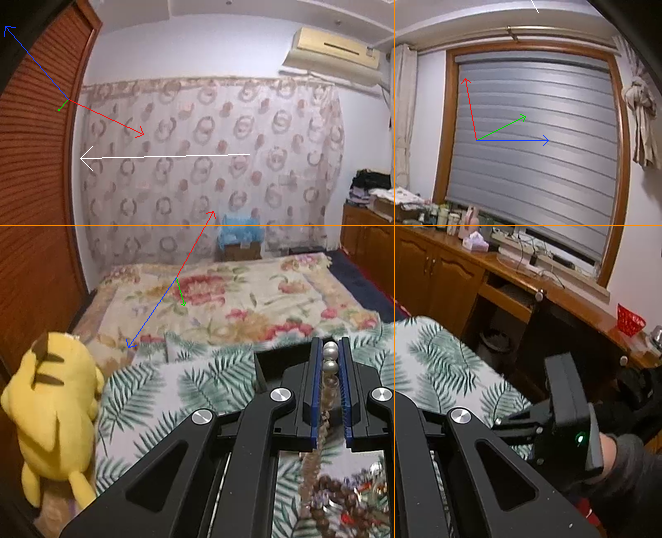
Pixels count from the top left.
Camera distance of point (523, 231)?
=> About 1.37 m.
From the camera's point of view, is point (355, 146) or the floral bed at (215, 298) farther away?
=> The farther one is point (355, 146).
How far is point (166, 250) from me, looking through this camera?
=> About 1.78 m.
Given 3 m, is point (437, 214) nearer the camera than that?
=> yes
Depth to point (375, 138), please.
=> Roughly 2.20 m.
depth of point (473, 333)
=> Approximately 1.46 m.
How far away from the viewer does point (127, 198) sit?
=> Depth: 1.44 m.
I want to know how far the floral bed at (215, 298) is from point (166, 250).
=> It's about 1.14 m.
